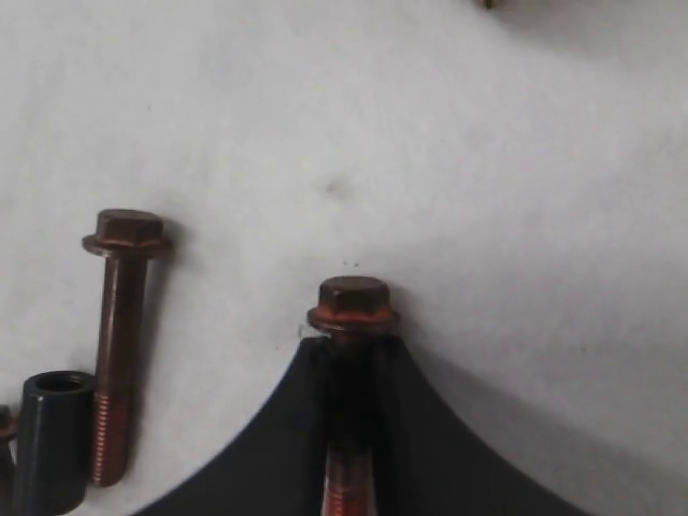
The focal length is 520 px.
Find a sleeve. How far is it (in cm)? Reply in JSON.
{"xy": [54, 441], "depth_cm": 13.1}
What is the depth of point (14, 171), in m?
0.152
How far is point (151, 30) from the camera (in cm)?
13.6
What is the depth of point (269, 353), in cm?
12.9
